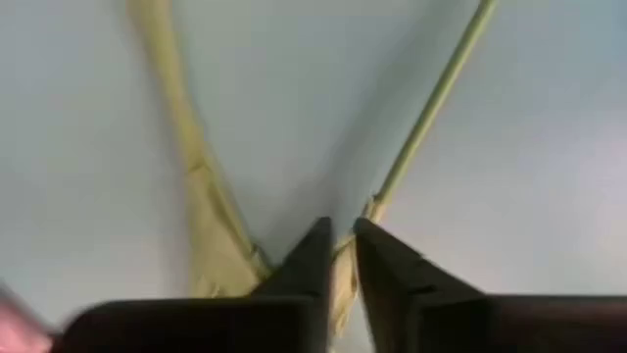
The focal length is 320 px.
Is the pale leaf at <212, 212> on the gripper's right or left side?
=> left
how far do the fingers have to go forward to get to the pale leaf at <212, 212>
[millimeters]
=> 28
